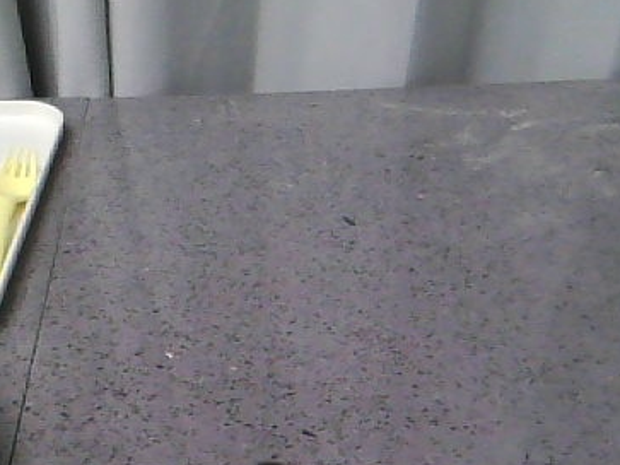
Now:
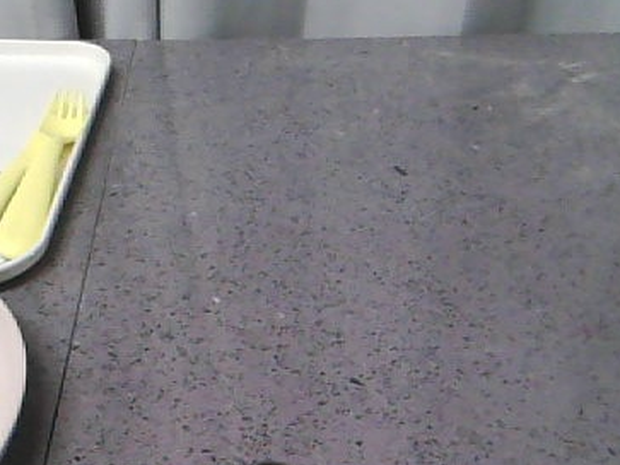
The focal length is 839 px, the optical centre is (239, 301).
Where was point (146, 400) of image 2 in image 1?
[98, 460]
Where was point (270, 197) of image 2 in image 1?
[222, 250]
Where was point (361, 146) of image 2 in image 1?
[310, 197]
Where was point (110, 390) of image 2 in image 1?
[62, 451]
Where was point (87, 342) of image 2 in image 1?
[40, 403]
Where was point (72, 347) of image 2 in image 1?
[24, 409]
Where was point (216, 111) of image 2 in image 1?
[168, 167]
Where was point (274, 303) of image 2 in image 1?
[226, 356]
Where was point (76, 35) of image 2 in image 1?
[29, 93]
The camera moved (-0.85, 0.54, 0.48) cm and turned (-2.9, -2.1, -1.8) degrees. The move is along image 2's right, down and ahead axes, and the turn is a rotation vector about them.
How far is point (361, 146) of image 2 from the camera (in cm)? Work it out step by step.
Match in image 1: (310, 197)
Lens distortion: small
Without the rotation = (310, 197) rotated by (2.9, 2.1, 1.8) degrees = (346, 156)
Parallax in x = 346 - 361 = -15 px
Pixels from centre = 346 - 239 = 107 px
Depth = (focal length * move right - pixels from centre * move ahead) / parallax = (839 * (-0.85) - 107 * 0.48) / (-15) = (-713.15 - 51.36) / (-15) = -764.51 / (-15) = 51.0 cm
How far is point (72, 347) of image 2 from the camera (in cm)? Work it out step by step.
Match in image 1: (24, 409)
Lens distortion: small
Without the rotation = (24, 409) rotated by (2.9, 2.1, 1.8) degrees = (55, 359)
Parallax in x = 55 - 72 = -17 px
Pixels from centre = 55 - 239 = -184 px
Depth = (focal length * move right - pixels from centre * move ahead) / parallax = (839 * (-0.85) - (-184) * 0.48) / (-17) = (-713.15 - (-88.32)) / (-17) = -624.83 / (-17) = 36.8 cm
